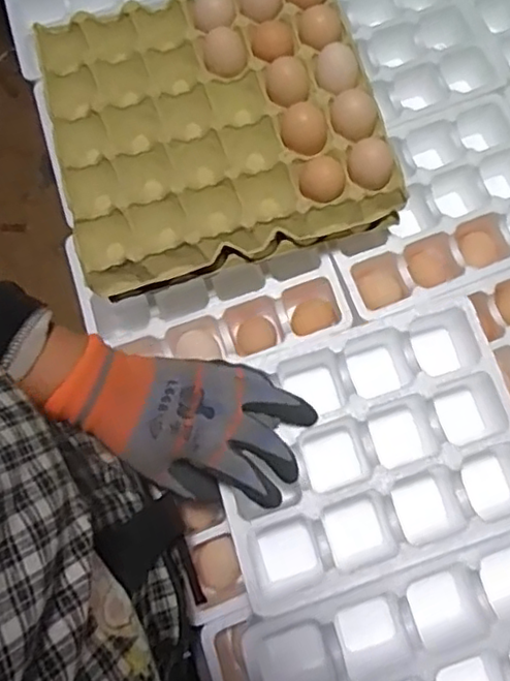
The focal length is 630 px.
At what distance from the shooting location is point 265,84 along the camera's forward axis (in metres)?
0.56

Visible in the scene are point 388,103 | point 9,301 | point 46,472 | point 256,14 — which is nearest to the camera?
point 46,472

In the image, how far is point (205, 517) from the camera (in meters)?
0.59

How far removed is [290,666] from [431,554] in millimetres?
147

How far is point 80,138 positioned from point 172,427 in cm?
30.3

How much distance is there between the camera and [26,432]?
31.0cm

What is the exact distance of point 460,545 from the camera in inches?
18.87

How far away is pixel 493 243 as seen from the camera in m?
0.64

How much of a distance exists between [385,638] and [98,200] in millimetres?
448

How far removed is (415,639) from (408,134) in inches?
18.22

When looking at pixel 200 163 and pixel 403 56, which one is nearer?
pixel 200 163

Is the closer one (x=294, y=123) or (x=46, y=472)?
(x=46, y=472)

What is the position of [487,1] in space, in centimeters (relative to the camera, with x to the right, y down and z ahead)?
(26.5, -38.6, 65.6)

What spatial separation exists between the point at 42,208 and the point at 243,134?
3.605 feet

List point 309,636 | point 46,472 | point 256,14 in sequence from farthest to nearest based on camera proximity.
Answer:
point 256,14
point 309,636
point 46,472

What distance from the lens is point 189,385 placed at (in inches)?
18.06

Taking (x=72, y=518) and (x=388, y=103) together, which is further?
(x=388, y=103)

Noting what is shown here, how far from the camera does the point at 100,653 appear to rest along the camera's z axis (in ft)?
1.02

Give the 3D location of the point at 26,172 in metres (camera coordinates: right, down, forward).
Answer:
(-0.555, -0.414, 1.546)

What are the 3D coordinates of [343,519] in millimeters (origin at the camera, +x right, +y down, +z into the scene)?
(76, 150, 550)

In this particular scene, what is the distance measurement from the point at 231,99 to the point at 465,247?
28.3cm

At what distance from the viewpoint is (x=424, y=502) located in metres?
0.54

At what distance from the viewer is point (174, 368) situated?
0.48 metres
